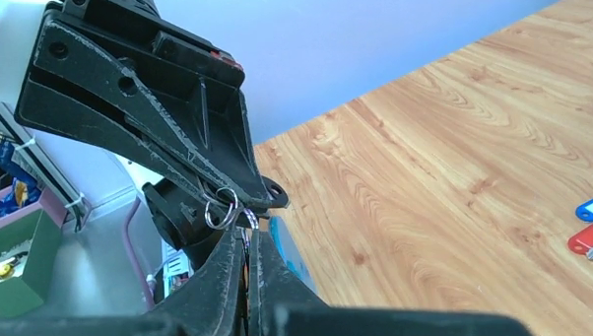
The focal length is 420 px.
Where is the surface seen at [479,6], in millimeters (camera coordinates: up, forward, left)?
(292, 824, -328)

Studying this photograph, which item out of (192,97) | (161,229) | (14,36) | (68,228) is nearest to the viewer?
(14,36)

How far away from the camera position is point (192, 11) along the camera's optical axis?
0.679 meters

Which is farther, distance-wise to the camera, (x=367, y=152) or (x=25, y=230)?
(x=25, y=230)

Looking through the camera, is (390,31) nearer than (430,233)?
No

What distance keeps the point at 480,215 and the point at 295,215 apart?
0.227 metres

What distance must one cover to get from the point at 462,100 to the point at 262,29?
33.8 centimetres

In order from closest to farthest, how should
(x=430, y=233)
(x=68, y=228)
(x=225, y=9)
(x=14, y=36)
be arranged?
(x=14, y=36)
(x=430, y=233)
(x=225, y=9)
(x=68, y=228)

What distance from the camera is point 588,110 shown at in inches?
22.35

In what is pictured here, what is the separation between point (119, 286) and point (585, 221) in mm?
568

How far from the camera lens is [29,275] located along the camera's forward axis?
0.592 metres

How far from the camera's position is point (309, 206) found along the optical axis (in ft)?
1.946

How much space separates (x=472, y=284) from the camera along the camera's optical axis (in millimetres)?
426

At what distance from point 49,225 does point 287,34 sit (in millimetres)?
547

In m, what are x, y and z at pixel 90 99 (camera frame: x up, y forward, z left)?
(0.032, 0.188, 0.096)

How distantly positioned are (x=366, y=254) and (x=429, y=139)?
0.713 ft

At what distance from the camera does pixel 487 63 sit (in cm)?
73.1

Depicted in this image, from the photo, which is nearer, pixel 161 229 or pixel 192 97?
pixel 192 97

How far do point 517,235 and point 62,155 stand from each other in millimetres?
703

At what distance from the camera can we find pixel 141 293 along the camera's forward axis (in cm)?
55.4

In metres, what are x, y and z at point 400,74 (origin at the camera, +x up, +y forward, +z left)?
(0.177, 0.844, -0.194)

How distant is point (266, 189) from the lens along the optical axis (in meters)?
0.195

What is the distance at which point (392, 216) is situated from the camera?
530 millimetres
